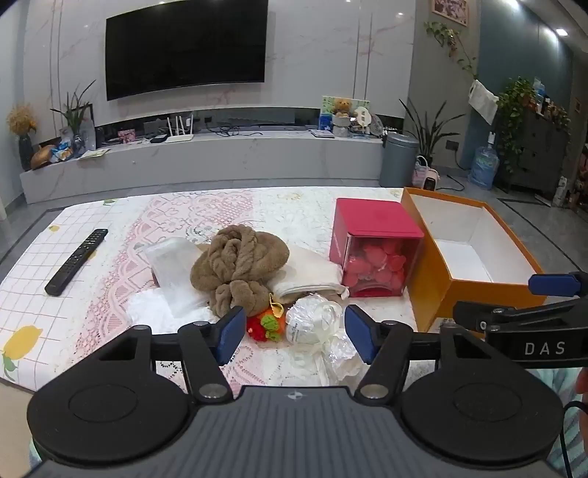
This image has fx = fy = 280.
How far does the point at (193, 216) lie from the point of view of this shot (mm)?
610 millimeters

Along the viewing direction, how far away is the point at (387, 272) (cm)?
40.1 centimeters

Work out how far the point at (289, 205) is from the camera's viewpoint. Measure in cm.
67.3 centimeters

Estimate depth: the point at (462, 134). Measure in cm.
210.5 centimeters

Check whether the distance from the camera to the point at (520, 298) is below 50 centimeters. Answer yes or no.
yes

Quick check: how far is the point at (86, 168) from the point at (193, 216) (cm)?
169.6 centimeters

